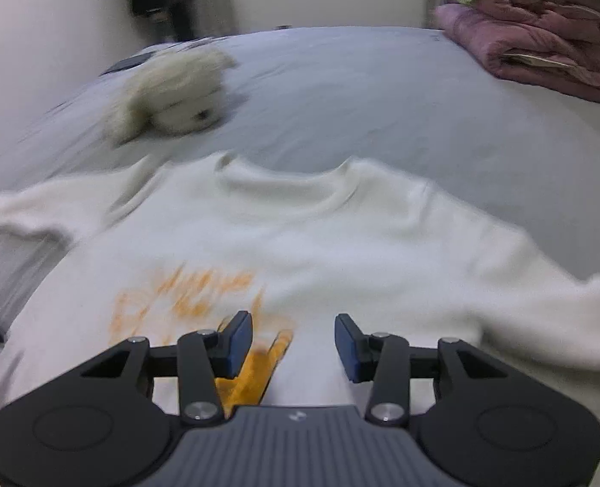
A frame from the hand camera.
What distance separates the point at (413, 26) from the camera, in centimetres? Just the number.
=> 165.9
Work out how far the point at (365, 347) is from the camera's viewpoint. Use centimetres. Just the number.
=> 9.8
In this image, which is closer: the point at (171, 154) or the point at (72, 45)?
=> point at (171, 154)
Tell me the distance from the viewpoint to the point at (97, 141). Use centimetres. Just the number.
=> 46.7
